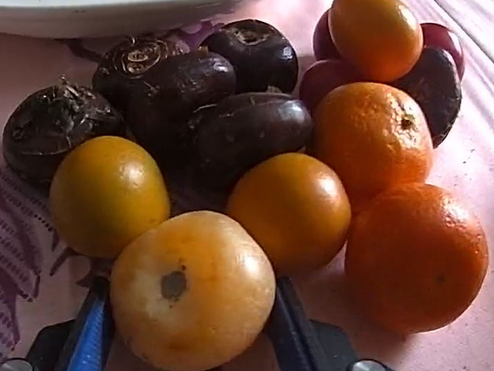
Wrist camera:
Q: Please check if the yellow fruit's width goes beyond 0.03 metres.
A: yep
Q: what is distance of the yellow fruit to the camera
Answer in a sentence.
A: It's 0.100 metres away.
